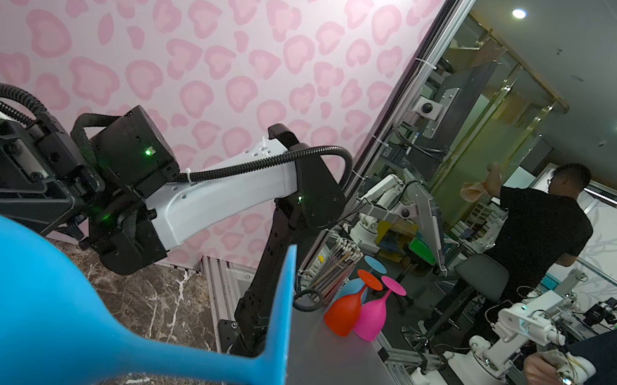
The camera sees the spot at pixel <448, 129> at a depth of 30.0 in.
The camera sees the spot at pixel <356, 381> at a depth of 30.0 in.
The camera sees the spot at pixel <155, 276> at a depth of 26.5 in.
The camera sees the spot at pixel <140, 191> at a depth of 11.7 in.
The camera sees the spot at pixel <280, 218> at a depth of 16.9 in.
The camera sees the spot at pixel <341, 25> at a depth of 28.5 in.
